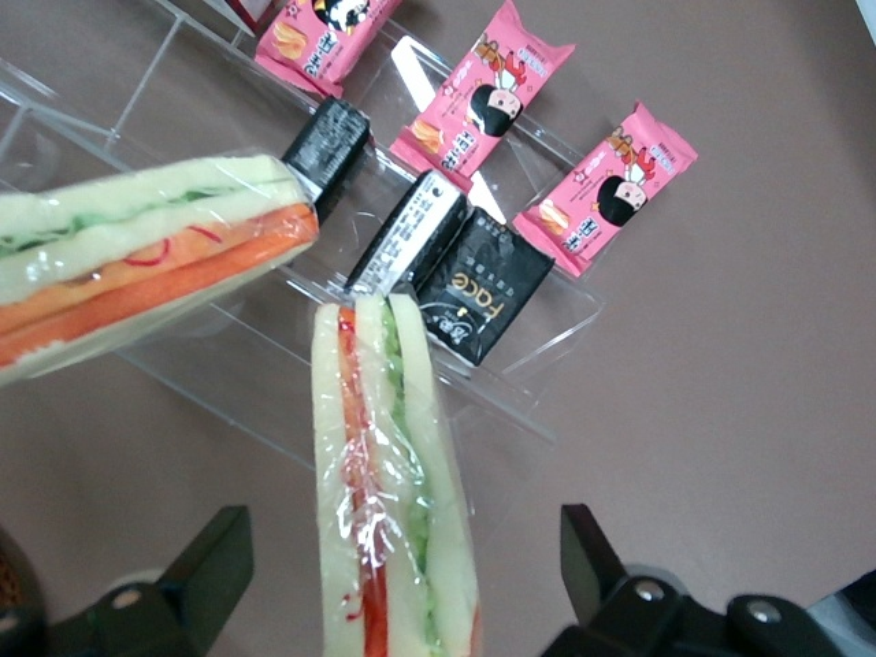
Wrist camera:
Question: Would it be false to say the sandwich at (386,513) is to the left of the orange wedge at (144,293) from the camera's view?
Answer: yes

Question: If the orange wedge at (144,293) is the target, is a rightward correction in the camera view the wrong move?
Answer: yes

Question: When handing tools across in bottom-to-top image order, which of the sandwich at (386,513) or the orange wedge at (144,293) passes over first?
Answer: the sandwich

